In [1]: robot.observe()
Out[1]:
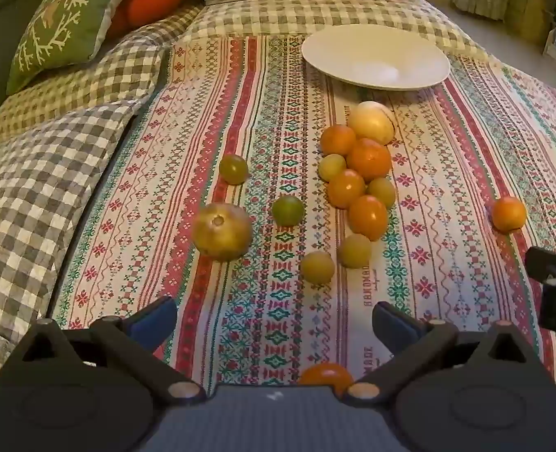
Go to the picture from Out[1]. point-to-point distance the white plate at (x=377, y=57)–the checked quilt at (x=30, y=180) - 18.8 in
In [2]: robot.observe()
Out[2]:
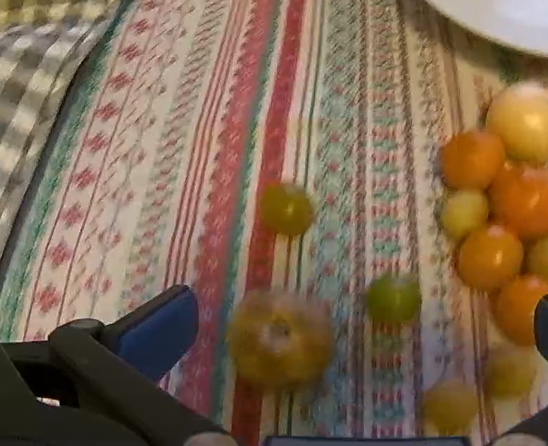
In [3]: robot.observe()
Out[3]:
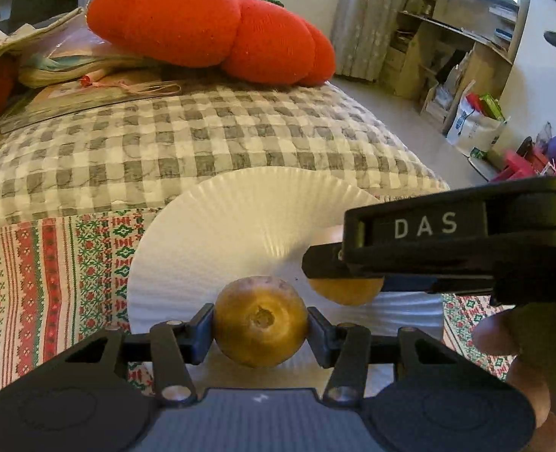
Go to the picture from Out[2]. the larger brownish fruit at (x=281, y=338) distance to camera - 8.5 in
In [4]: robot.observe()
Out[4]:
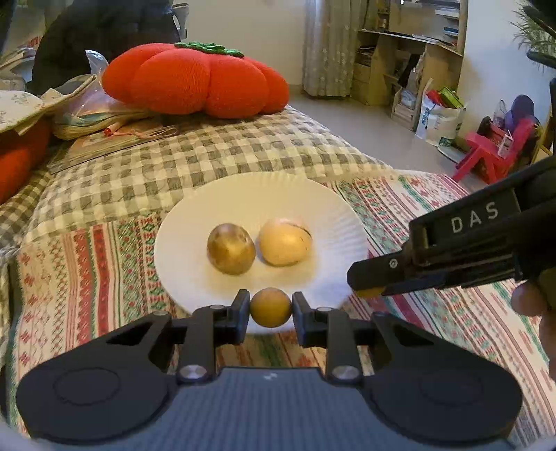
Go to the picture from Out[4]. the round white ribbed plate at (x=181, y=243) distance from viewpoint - 9.4 in
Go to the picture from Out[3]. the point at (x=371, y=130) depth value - 11.3 in
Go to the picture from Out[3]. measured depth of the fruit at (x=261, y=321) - 4.6 in
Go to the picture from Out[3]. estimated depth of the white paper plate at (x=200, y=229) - 7.2 in
